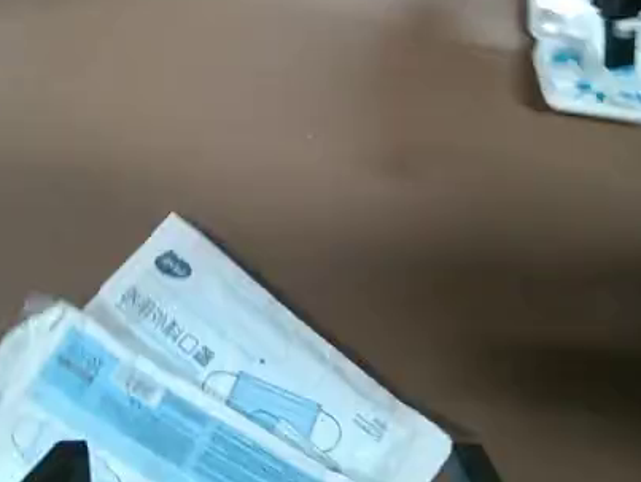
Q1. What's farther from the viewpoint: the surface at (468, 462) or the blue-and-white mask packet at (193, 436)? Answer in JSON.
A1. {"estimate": "blue-and-white mask packet at (193, 436)"}

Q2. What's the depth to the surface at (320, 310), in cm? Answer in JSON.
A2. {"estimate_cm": 43.0}

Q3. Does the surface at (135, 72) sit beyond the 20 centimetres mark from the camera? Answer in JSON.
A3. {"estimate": true}

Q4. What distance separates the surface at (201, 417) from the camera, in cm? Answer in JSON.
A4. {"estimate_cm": 37.0}

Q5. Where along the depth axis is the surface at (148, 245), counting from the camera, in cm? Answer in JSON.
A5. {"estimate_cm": 42.4}

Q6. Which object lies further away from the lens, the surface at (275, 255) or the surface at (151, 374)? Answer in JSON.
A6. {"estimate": "surface at (275, 255)"}

